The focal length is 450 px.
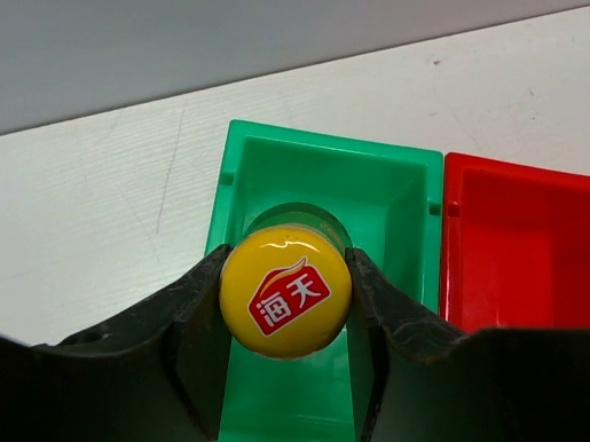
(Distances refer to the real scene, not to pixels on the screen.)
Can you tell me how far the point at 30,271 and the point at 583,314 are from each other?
0.35m

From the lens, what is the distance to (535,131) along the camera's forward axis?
1.133 ft

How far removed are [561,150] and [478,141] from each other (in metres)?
0.07

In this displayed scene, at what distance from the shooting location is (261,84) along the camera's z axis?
0.34 meters

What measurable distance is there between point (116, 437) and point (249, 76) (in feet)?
1.03

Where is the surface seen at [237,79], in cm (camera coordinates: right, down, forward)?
(-4.4, -10.8, 34.2)

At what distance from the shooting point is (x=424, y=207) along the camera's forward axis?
0.24 meters

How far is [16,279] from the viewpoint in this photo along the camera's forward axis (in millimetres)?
289

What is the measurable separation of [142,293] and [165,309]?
0.21 m

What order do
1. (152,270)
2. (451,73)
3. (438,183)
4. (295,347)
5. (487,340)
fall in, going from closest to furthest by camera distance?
(487,340), (295,347), (438,183), (152,270), (451,73)

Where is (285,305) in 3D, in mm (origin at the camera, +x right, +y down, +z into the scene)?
(-2, 20, 108)

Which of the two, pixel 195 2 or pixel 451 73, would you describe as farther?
pixel 451 73

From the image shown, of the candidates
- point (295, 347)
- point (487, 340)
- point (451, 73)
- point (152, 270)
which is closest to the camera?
point (487, 340)

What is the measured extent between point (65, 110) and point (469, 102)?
0.30 meters

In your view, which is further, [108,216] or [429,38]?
[429,38]

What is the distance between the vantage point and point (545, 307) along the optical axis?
30.4 centimetres

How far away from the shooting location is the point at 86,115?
32.7 centimetres

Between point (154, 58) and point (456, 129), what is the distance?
22.5 centimetres

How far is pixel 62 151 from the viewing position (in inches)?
12.38

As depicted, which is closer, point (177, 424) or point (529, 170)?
point (177, 424)

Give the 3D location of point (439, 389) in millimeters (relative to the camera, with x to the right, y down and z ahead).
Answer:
(15, 17, 46)

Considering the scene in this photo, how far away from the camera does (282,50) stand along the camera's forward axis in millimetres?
325

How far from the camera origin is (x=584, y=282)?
0.28m
